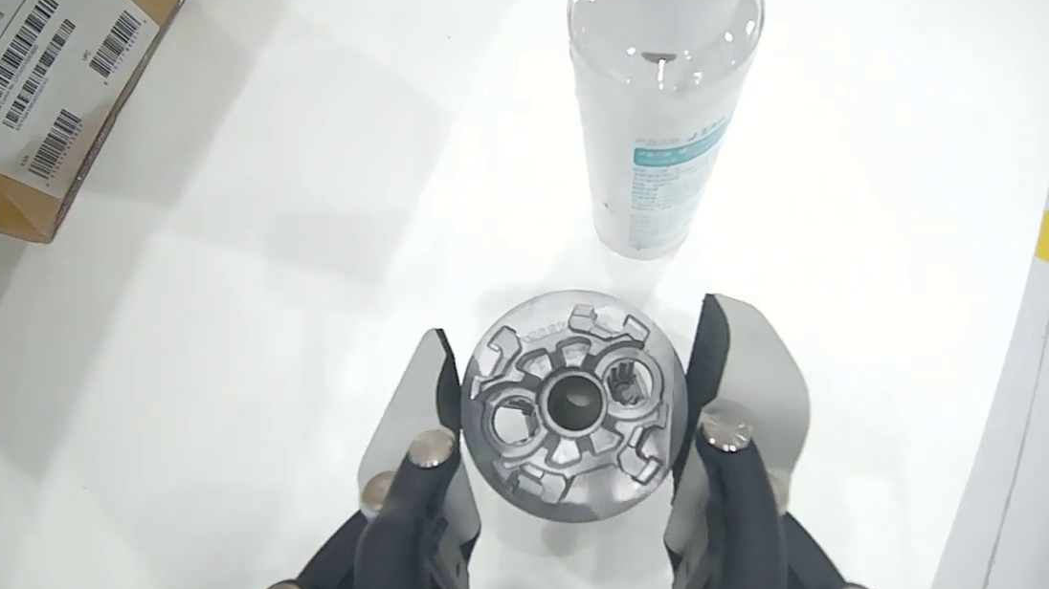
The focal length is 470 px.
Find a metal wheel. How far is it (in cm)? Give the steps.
Location: (571, 403)
Endpoints: (574, 291), (574, 521)
Apparent span = 521 - 291 = 230 px
Actual span ≈ 5.3 cm
Distance from the camera = focal length × actual span / apparent span = 470 × 5.3 / 230 = 10.8 cm
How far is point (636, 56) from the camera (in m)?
0.08
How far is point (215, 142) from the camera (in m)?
0.20
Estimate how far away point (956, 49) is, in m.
0.18
